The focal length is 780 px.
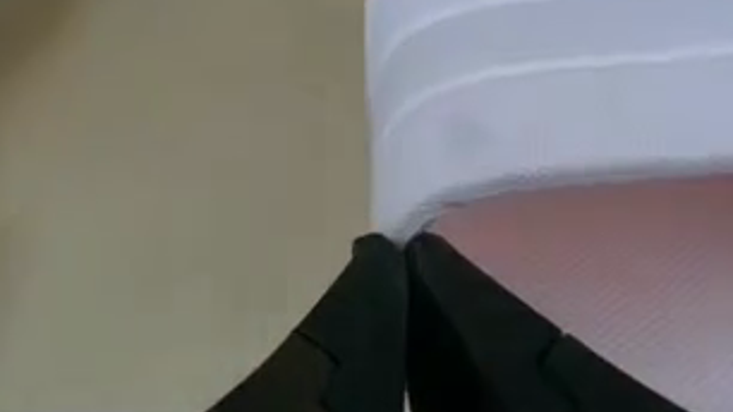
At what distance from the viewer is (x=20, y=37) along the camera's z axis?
26.7 cm

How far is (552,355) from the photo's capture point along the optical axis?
2.81 inches

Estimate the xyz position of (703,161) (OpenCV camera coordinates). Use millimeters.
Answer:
(47, -6, 110)

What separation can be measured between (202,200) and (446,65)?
9.7 centimetres

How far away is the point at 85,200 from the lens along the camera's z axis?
0.715 feet

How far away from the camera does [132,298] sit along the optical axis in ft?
0.642

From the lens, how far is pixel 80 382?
18.8cm

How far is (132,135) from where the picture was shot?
0.737 ft

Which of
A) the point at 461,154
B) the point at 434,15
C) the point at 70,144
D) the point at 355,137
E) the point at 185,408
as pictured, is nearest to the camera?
the point at 461,154

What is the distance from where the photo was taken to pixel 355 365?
6.9cm

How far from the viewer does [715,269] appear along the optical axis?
14.5 centimetres

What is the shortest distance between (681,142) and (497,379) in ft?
0.195

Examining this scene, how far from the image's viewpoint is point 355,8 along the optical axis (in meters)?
0.221

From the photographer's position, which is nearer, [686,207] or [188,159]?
[686,207]

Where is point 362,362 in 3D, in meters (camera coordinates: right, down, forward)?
(0.000, 0.014, 0.070)

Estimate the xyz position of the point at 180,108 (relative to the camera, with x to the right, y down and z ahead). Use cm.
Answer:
(-5.5, -2.9, 22.3)

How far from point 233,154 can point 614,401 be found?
0.518ft

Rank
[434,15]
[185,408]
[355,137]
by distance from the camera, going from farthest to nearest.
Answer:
[355,137]
[185,408]
[434,15]

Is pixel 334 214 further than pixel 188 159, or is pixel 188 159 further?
pixel 188 159

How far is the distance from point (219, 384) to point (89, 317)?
0.144 feet

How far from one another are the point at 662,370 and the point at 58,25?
0.220 metres

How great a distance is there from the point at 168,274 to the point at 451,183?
10.7 cm
